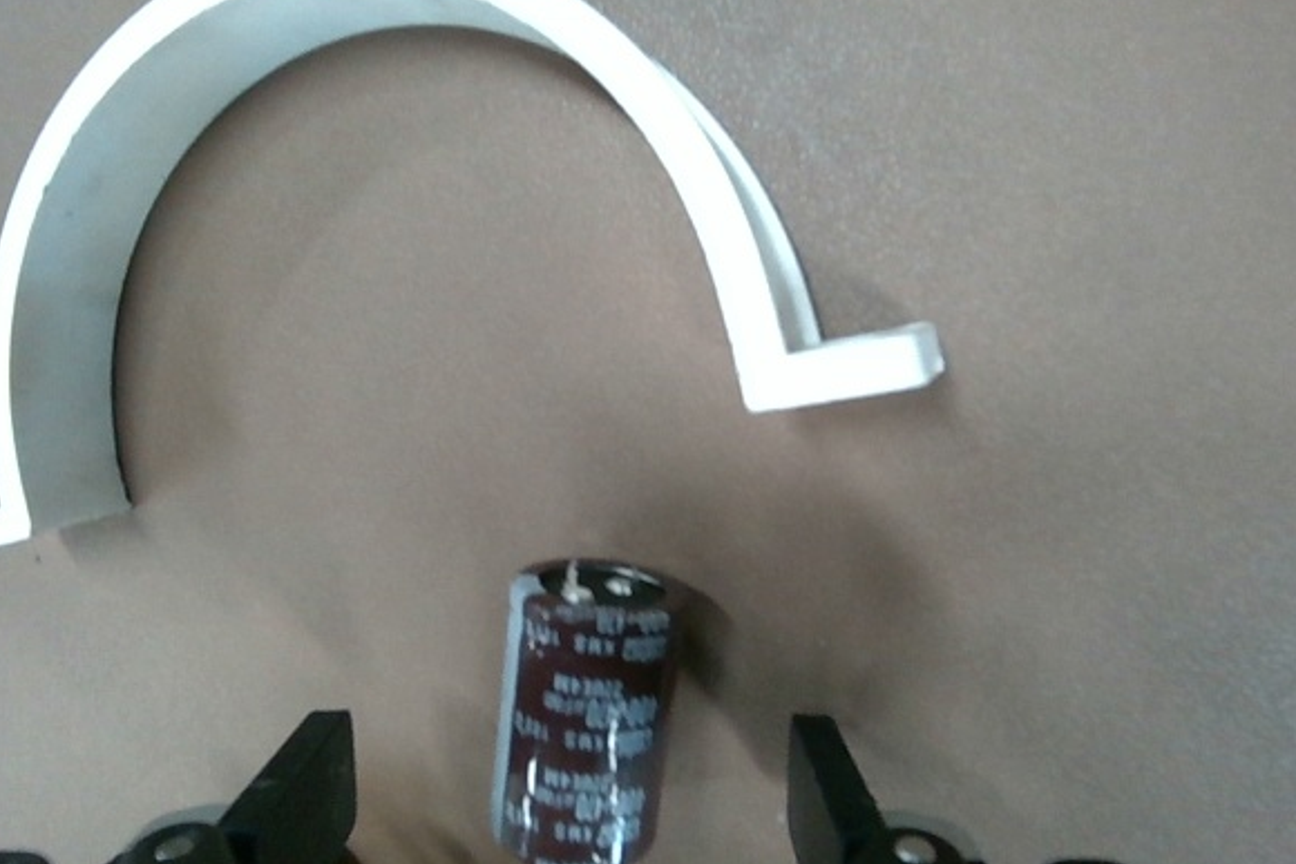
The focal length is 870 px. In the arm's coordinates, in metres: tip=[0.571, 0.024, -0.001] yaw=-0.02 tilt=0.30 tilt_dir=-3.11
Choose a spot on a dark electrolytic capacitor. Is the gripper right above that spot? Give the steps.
Dark electrolytic capacitor: pixel (584, 717)
Where the gripper would land: (569, 772)
Offset right in the picture: about 0.013 m
Offset up in the picture: about 0.022 m
Picture right, in the arm's axes = (cos(yaw), sin(yaw)) = (cos(-0.02), sin(-0.02)) = (1.000, -0.020)
Picture up, in the arm's axes = (-sin(yaw), cos(yaw)) = (0.020, 1.000)
Move = offset right * picture right + offset up * picture up = 0.013 * (1.000, -0.020) + 0.022 * (0.020, 1.000) = (0.013, 0.022) m
Target = tip + move = (0.571, 0.024) + (0.013, 0.022) = (0.584, 0.046) m
Length of the move = sqrt(0.013^2 + 0.022^2) = 0.026 m
Lined up (within 0.02 m)? 0.026 >= 0.02, so no
